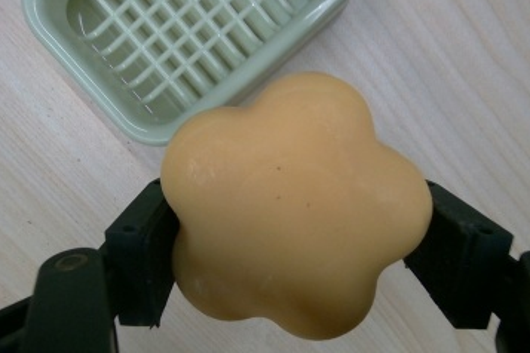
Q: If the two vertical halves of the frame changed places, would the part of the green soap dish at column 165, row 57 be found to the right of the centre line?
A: yes
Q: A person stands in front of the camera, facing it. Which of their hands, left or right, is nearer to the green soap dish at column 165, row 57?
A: right
